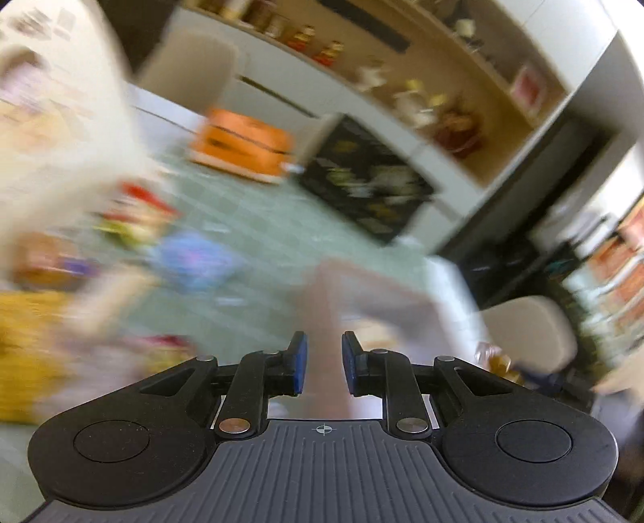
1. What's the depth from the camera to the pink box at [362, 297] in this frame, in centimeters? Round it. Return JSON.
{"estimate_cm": 36}
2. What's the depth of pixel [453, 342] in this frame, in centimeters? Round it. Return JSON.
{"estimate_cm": 37}
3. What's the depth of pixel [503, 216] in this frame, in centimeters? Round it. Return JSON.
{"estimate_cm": 276}
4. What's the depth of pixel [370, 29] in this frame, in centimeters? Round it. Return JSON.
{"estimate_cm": 107}
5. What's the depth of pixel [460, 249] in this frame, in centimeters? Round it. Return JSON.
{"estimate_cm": 275}
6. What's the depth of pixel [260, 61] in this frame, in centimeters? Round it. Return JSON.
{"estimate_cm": 98}
